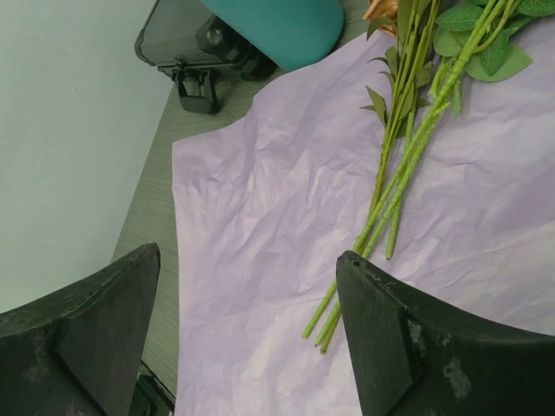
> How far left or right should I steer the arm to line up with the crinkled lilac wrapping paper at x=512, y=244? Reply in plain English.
Relative to the jaws, the side-to-side position of the crinkled lilac wrapping paper is 168 mm right.
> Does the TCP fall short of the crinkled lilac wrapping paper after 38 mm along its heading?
yep
